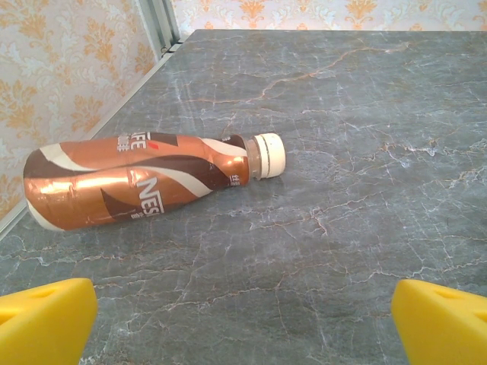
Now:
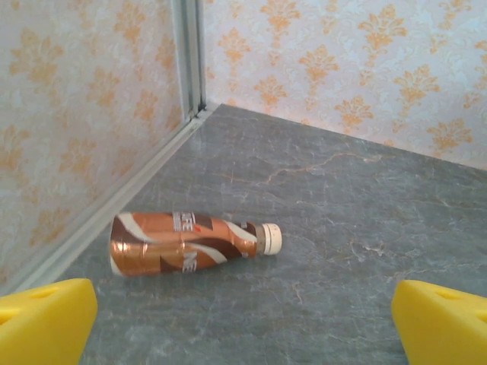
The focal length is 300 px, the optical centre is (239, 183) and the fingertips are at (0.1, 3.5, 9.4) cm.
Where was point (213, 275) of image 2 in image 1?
[196, 218]
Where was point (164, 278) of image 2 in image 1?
[129, 232]
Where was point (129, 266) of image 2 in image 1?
[61, 213]
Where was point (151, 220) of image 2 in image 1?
[85, 145]
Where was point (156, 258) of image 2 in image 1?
[96, 195]
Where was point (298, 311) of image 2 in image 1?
[324, 245]
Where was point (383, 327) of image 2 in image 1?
[458, 248]
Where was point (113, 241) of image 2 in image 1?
[27, 178]
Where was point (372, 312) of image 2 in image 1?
[436, 231]
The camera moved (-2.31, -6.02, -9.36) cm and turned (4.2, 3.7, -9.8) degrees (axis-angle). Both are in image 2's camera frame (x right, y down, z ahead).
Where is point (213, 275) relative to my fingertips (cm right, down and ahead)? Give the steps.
Same point in image 1: (196, 218)
Lens distortion: small
Corrected for the turn = (196, 218) rotated by (-4.2, -3.7, 9.8) degrees = (168, 231)
Shift in x = 168 − 213 = -45 px
Pixels from centre = 168 − 239 = -71 px
Depth = (focal length × move right − pixels from centre × move ahead) / shift = (300 × (-2.31) − (-71) × (-9.36)) / (-45) = (-693 − 664.56) / (-45) = -1357.56 / (-45) = 30.2 cm
Right of the camera = (x − centre x) × depth / focal length = (213 − 239) × 30.2 / 300 = -2.6 cm
Down from the camera = (y − centre y) × depth / focal length = (275 − 183) × 30.2 / 300 = 9.3 cm
Offset = (right, down, depth) − fingertips = (-2.6, 9.3, 30.2) − (0.1, 3.5, 9.4) = (-2.7, 5.8, 20.8) cm
Between the fingers? no
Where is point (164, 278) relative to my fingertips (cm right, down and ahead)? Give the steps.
Same point in image 1: (129, 232)
Lens distortion: small
Corrected for the turn = (129, 232) rotated by (-4.2, -3.7, 9.8) degrees = (96, 234)
Shift in x = 96 − 164 = -68 px
Pixels from centre = 96 − 239 = -143 px
Depth = (focal length × move right − pixels from centre × move ahead) / shift = (300 × (-2.31) − (-143) × (-9.36)) / (-68) = (-693 − 1338.48) / (-68) = -2031.48 / (-68) = 29.9 cm
Right of the camera = (x − centre x) × depth / focal length = (164 − 239) × 29.9 / 300 = -7.5 cm
Down from the camera = (y − centre y) × depth / focal length = (278 − 183) × 29.9 / 300 = 9.5 cm
Offset = (right, down, depth) − fingertips = (-7.5, 9.5, 29.9) − (0.1, 3.5, 9.4) = (-7.6, 6.0, 20.5) cm
Between the fingers? no
